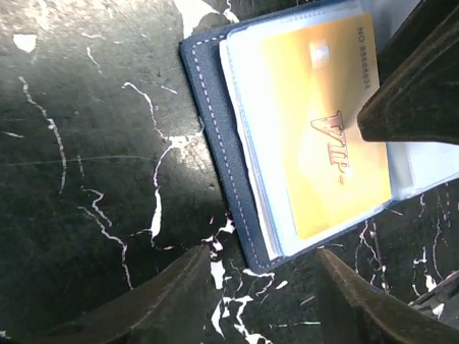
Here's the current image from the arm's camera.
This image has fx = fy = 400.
Q: In order to align with the gold VIP card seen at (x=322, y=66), should the arm translate left or right?
A: right
Q: In order to align with the card holder seen at (x=199, y=49), should the arm translate left or right?
A: left
Q: The card holder seen at (x=199, y=49) — how far ahead of the fingertips along the approach axis? (in cm) No need to be exact.
A: 5cm
Q: How far does the gold VIP card lie from the point of view of this shot? (in cm) No need to be exact.
A: 16cm
